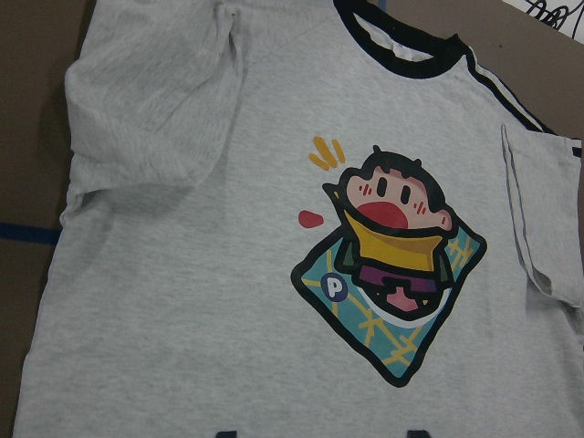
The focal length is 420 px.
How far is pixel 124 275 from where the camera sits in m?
0.284

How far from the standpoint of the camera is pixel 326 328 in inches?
13.34

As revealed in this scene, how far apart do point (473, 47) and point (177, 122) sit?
383mm

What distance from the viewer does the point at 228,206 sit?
0.328m

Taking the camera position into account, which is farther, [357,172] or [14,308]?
[357,172]

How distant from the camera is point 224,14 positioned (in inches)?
14.44

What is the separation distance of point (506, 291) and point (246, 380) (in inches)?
11.39

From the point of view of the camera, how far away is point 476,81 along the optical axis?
0.495 metres

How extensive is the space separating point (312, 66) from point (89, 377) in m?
0.311

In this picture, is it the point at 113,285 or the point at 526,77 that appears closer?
the point at 113,285

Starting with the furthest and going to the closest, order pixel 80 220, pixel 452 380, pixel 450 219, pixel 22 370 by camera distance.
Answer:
pixel 450 219 → pixel 452 380 → pixel 80 220 → pixel 22 370

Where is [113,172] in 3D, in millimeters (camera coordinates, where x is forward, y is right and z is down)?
(280, -118, -33)

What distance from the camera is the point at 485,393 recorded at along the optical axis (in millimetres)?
393

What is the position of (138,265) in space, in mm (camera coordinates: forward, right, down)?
(289, -105, 30)

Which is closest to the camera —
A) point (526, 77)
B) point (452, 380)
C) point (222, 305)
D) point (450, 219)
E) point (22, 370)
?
point (22, 370)

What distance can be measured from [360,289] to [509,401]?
19.2cm

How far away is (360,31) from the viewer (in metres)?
0.430

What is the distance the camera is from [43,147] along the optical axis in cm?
28.2

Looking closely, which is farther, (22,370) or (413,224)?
(413,224)

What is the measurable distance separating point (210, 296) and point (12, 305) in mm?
121

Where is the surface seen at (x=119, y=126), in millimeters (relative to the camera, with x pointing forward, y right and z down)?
(276, -112, -62)

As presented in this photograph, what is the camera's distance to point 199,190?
321 millimetres

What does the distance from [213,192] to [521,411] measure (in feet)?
1.172
